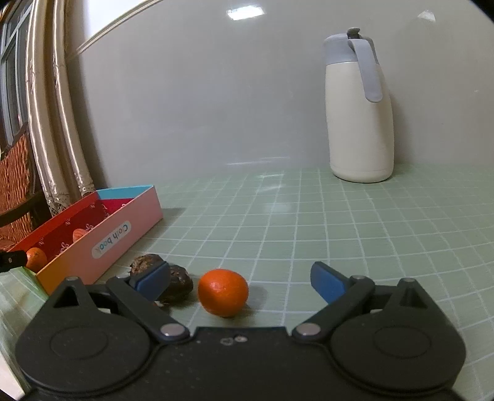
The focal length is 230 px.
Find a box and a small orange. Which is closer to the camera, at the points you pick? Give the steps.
Box: at (93, 234), depth ≈ 22.7 cm
Small orange: at (223, 292), depth ≈ 15.4 cm
Comparison: 15.4 < 22.7
Closer: small orange
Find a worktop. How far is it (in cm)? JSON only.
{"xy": [340, 222], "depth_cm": 26.2}
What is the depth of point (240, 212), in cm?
33.6
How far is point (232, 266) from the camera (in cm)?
22.6
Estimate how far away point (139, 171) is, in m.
0.65
